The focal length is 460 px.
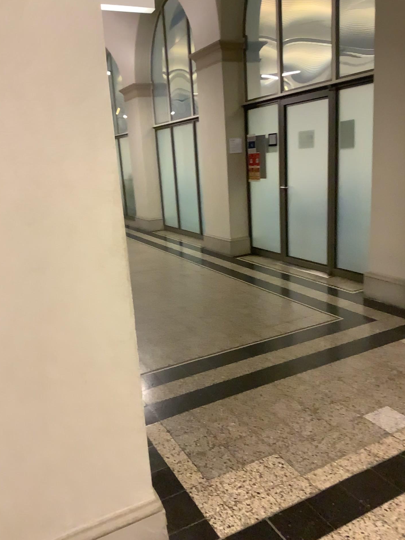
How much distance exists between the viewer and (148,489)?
1.71 metres

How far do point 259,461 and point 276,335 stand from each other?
5.43 feet

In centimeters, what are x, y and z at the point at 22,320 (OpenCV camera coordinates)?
(-55, 15, 139)

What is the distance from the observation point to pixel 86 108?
1361 millimetres

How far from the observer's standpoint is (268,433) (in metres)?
2.50

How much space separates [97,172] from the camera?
4.64 ft

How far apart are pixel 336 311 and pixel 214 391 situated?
1788 millimetres

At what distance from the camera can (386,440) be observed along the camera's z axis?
2371mm

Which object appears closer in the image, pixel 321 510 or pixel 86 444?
pixel 86 444

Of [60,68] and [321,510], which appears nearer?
[60,68]

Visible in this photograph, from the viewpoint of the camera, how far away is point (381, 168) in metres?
4.27

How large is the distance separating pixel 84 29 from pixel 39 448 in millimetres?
1310

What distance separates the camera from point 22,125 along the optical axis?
129 centimetres

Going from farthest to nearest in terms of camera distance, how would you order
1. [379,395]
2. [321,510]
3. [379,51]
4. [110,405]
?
[379,51] > [379,395] > [321,510] > [110,405]

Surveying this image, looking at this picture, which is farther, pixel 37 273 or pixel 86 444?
pixel 86 444

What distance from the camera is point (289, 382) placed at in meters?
3.03

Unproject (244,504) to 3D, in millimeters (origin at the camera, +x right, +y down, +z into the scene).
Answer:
(185, 1024, 2003)

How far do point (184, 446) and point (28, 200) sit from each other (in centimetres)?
164

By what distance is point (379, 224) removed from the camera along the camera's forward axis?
442 centimetres

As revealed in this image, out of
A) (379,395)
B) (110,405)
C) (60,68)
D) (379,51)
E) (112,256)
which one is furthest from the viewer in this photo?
(379,51)

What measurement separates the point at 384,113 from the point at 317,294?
6.12ft

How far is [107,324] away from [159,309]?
317 centimetres

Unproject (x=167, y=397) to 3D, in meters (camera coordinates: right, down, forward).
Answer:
(-0.22, 0.82, 2.95)
